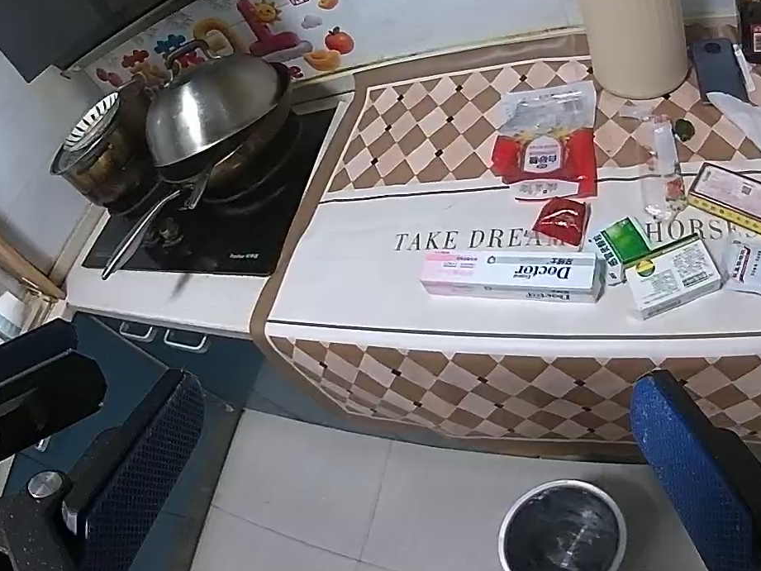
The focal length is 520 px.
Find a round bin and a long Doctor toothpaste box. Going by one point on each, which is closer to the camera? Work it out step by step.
Round bin: pixel (560, 536), depth ≈ 100.8 cm
Long Doctor toothpaste box: pixel (513, 276), depth ≈ 58.9 cm
Compare the depths: 58.9 < 100.8
Closer to the camera: long Doctor toothpaste box
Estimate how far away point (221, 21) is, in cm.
102.1
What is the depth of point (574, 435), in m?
0.71
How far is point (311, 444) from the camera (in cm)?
147.8
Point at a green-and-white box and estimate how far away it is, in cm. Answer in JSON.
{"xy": [674, 276], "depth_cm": 52.2}
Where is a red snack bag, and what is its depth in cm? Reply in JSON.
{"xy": [546, 159], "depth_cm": 72.7}
